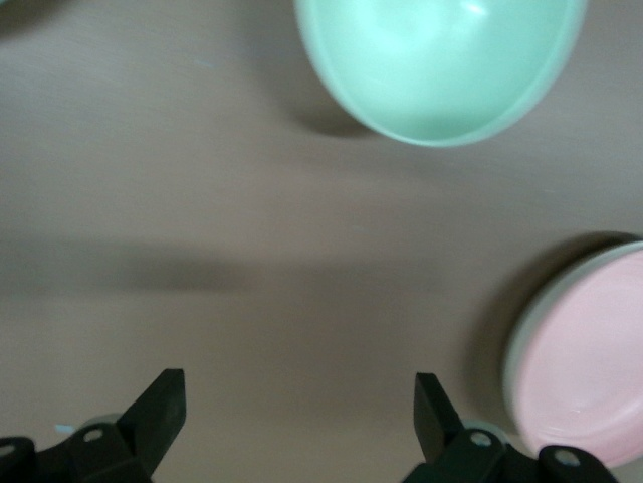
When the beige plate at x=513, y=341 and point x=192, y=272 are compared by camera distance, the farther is the beige plate at x=513, y=341.
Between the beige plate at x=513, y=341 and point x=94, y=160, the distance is 31.2 cm.
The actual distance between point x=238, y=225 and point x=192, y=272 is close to 4.4 cm.
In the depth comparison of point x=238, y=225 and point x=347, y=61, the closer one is point x=347, y=61.
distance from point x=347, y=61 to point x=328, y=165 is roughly 6.2 cm
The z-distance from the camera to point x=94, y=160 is 22.2 cm.
